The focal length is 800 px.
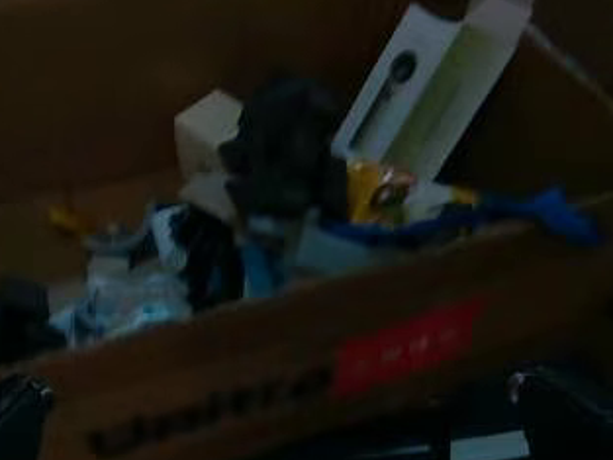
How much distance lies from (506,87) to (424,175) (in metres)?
0.083

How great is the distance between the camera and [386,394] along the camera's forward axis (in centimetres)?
51.6

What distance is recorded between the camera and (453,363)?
0.521 metres

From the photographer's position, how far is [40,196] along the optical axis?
652mm

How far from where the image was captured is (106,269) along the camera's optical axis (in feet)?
1.965

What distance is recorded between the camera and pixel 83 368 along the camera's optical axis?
0.354 meters

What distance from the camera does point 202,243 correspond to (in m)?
0.538

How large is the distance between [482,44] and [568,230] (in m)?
0.197

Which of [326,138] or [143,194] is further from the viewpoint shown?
[143,194]

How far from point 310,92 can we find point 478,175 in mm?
177

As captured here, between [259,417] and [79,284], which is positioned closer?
[259,417]

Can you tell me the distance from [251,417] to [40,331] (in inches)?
5.29

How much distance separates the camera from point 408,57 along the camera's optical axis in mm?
611

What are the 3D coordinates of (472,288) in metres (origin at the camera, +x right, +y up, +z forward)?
(0.090, -0.033, 0.447)

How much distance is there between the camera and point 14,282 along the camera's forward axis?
0.454 m

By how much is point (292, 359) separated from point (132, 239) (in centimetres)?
22.2

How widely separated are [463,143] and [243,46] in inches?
7.49

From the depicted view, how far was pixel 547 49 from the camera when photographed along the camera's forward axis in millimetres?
555

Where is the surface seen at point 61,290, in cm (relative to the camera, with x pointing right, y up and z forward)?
(-18.4, -4.5, 58.8)

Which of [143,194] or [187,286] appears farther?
[143,194]

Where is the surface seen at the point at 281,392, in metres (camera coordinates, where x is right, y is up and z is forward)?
(-0.015, -0.092, 0.451)
